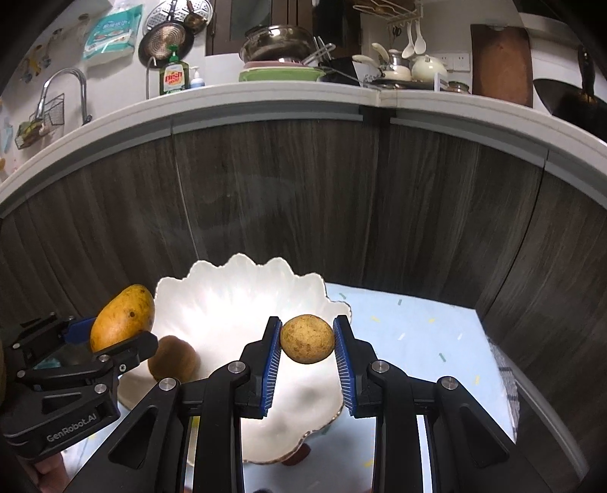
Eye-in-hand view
- Relative to the camera, is the mango at column 123, row 317 farther off than the kiwi at column 172, row 357? (Y/N)
- N
- Which is nearest the camera out of the spot at pixel column 284, row 157 and the small round tan fruit at column 306, row 338?
- the small round tan fruit at column 306, row 338
- depth from camera for the pale blue speckled cloth at column 416, row 327
[cm]
- 30.8 cm
- What's the z-distance of the spot at pixel column 365, row 159 from the camera? [cm]
- 50.1 cm
- which is deeper the spot at pixel column 391, row 261 or the spot at pixel column 202, row 215
- the spot at pixel column 391, row 261
